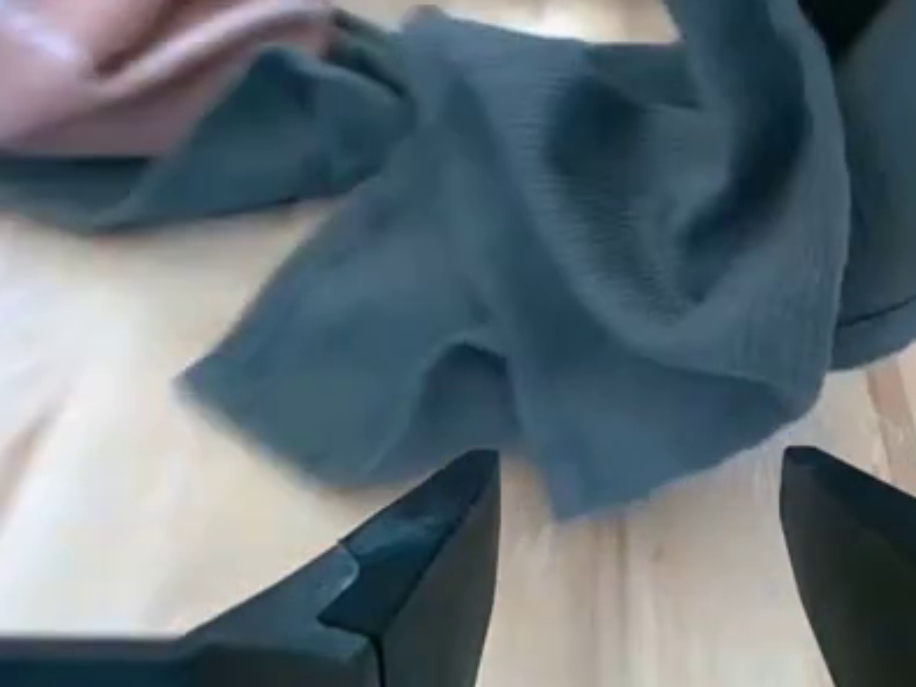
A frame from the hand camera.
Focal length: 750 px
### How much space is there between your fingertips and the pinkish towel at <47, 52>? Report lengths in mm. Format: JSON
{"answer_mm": 238}

